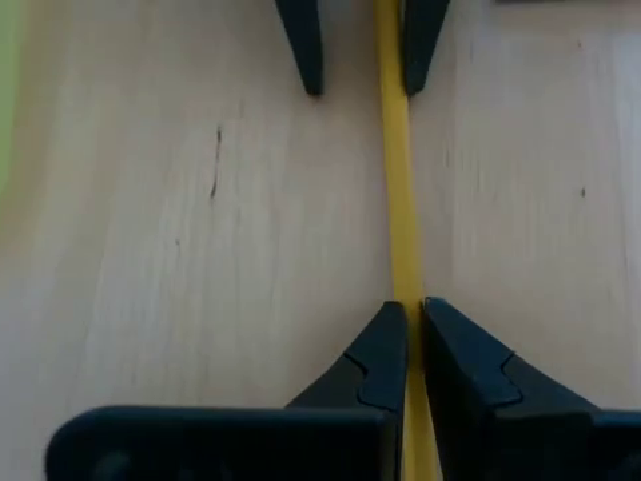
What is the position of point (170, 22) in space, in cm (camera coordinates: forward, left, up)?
(13.4, 4.5, 6.6)

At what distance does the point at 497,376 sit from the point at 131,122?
0.381 ft

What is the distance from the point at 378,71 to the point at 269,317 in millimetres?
77

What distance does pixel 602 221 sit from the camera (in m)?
0.114

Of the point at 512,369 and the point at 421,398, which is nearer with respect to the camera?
the point at 512,369

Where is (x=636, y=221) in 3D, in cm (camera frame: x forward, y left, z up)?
(11.3, -8.8, 0.5)

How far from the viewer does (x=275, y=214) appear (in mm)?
119

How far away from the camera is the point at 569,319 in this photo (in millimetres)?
108

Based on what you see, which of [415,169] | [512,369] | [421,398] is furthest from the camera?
[415,169]

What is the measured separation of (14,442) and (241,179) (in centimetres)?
8.5

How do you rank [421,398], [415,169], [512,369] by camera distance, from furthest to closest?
[415,169]
[421,398]
[512,369]

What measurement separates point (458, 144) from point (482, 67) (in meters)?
0.027

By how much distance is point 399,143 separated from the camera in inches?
4.65

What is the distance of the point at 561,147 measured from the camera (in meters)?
0.119

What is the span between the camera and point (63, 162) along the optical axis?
12.6 cm

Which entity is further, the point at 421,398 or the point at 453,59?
the point at 453,59

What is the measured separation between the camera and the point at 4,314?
11.7 cm

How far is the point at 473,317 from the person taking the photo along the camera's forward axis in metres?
0.110

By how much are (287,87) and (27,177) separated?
0.250 ft

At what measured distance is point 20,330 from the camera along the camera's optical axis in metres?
0.116

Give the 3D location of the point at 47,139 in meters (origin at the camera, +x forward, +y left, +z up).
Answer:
(0.128, 0.076, 0.028)

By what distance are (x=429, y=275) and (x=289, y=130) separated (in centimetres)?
5.7

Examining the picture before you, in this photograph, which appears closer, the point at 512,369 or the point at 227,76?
the point at 512,369
